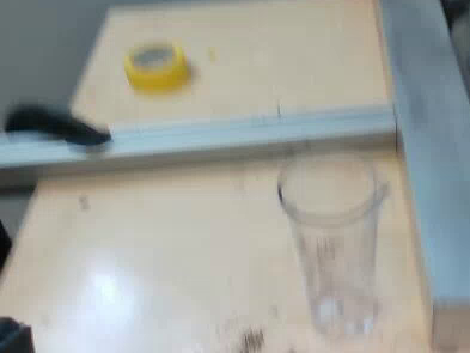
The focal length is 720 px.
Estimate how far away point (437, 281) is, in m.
0.387
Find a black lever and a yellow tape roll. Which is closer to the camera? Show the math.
Black lever: at (26, 117), depth ≈ 56.2 cm
Yellow tape roll: at (154, 67), depth ≈ 63.4 cm
Compare the depths: 56.2 < 63.4
Closer: black lever
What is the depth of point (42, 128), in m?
0.560
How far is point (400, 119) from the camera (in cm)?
49.8
